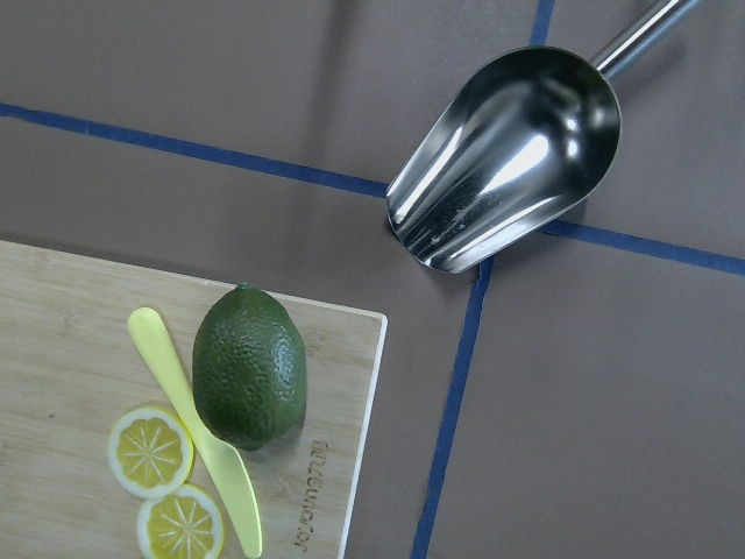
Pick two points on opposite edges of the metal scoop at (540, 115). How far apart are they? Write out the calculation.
Actual span ~ 9.4 cm
Edge pixels: (481, 68), (607, 169)
Span in pixels = sqrt((607 - 481)**2 + (169 - 68)**2) = 161 px
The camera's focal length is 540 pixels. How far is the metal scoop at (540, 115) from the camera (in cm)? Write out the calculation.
Depth = focal length * actual span / span in pixels = 540 * 9.4 / 161 = 31.5 cm
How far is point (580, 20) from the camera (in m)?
0.35
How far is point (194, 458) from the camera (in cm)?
34.5
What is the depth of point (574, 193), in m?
0.32
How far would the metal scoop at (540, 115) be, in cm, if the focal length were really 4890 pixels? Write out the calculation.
Depth = focal length * actual span / span in pixels = 4890 * 9.4 / 161 = 285.5 cm
